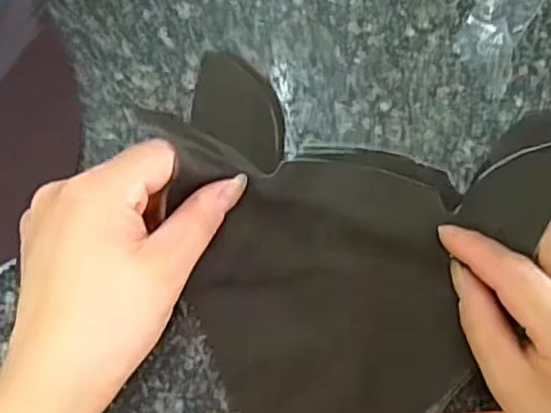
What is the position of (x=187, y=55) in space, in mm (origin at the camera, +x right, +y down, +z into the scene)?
(-47, -81, 337)

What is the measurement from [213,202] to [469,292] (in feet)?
0.408

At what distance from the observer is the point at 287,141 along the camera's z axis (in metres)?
0.326

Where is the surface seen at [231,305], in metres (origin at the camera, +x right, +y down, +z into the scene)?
(-0.021, 0.048, 0.305)

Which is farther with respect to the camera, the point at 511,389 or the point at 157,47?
the point at 157,47

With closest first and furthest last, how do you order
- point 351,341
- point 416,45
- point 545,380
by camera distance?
1. point 545,380
2. point 351,341
3. point 416,45

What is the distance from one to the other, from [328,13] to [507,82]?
0.338 ft

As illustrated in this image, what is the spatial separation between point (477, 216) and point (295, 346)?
108 mm

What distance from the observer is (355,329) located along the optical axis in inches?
11.80

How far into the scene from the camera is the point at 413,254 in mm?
296

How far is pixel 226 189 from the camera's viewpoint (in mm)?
286

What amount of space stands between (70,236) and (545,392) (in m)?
0.201

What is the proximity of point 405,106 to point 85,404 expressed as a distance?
0.210 metres

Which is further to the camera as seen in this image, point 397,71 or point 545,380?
point 397,71

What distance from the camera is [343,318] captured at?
0.301m

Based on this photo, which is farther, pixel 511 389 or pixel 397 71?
pixel 397 71

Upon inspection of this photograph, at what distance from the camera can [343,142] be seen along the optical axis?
325 millimetres

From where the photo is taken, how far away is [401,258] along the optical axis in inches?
11.70

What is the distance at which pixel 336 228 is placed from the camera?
30.3 cm

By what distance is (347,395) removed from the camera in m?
0.296

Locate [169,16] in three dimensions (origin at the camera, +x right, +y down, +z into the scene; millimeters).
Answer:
(-57, -103, 340)

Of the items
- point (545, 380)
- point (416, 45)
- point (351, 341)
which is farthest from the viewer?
point (416, 45)

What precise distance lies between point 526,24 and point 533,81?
3.1 centimetres
